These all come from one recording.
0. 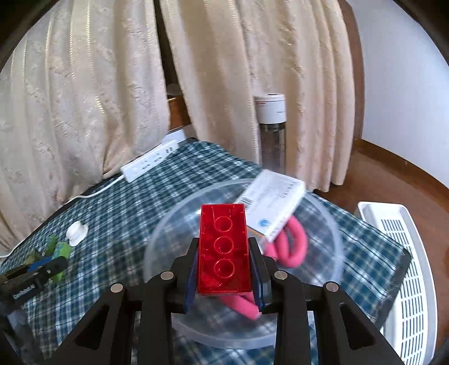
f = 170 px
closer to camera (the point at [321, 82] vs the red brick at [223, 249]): the red brick at [223, 249]
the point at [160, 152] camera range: 45.9 cm
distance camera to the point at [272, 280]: 7.5 cm
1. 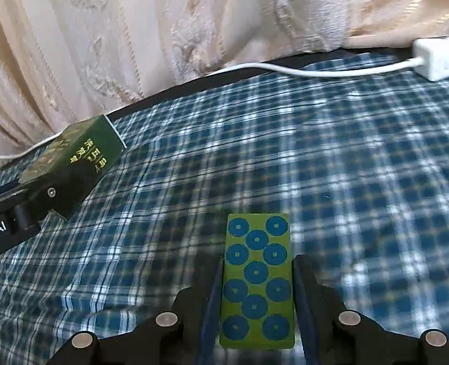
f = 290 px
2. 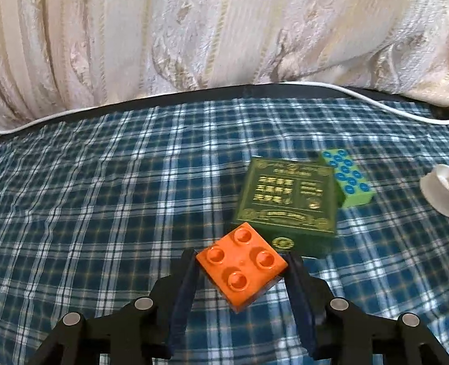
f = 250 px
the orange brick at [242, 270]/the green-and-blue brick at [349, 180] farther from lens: the green-and-blue brick
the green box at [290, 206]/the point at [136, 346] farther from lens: the green box at [290, 206]
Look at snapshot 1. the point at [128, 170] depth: 32.2 cm
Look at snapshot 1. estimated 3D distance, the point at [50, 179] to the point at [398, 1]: 41.5 cm
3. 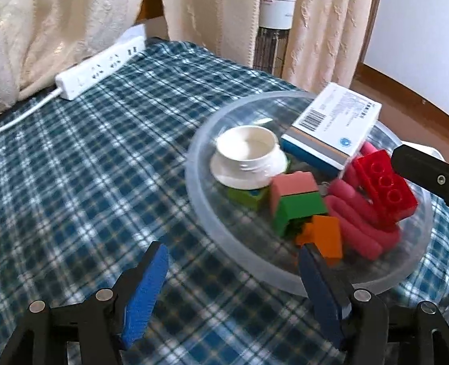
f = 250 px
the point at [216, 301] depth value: 15.3 cm
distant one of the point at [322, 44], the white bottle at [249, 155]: the point at [322, 44]
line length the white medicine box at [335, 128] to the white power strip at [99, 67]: 36.8 cm
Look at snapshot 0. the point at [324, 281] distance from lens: 14.9 cm
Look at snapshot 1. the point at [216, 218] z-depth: 22.4 cm
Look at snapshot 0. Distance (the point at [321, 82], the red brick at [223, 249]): 103.8 cm
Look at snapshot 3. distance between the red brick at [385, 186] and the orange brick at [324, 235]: 7.7 cm
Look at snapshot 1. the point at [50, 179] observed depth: 13.1 cm
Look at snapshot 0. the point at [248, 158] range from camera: 58.7 cm
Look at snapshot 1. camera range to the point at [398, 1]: 27.3 cm
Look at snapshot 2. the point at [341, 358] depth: 4.7 cm
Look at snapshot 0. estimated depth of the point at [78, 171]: 36.8 cm
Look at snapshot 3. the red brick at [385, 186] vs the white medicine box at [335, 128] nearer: the red brick
